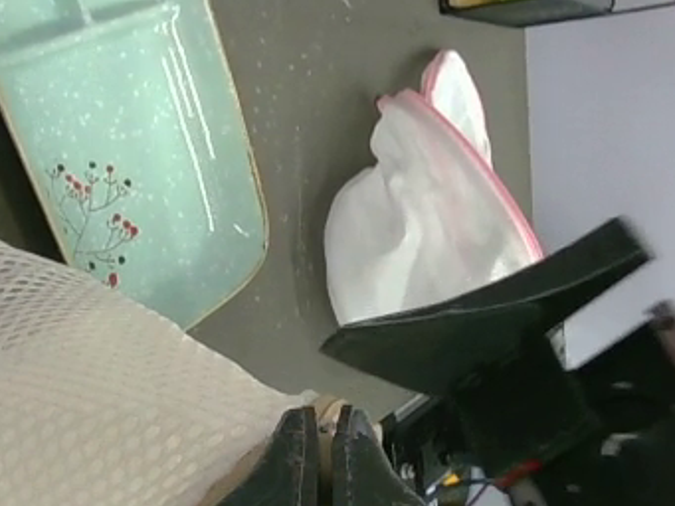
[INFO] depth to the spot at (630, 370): 286 mm
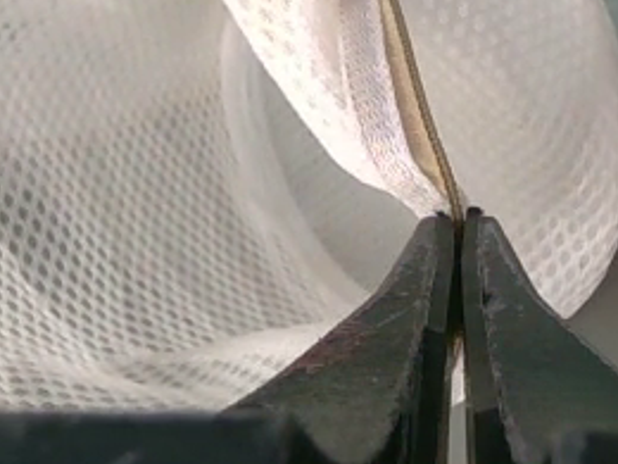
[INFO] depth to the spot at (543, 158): 196 mm
